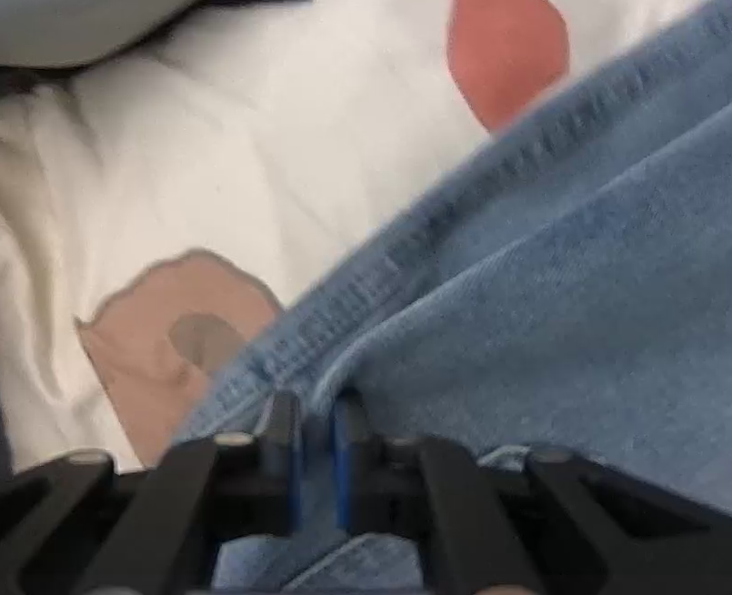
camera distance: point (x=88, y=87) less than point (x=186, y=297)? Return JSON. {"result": false}
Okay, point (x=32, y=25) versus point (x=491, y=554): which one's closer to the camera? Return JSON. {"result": "point (x=491, y=554)"}
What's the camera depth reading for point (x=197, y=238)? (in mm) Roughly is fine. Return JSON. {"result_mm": 242}
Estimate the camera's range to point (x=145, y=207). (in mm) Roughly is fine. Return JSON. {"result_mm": 249}
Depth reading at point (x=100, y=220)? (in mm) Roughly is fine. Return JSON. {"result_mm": 253}
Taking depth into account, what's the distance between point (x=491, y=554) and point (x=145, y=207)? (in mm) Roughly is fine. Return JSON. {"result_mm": 211}
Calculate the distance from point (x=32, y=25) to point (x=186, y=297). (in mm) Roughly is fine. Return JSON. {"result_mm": 119}
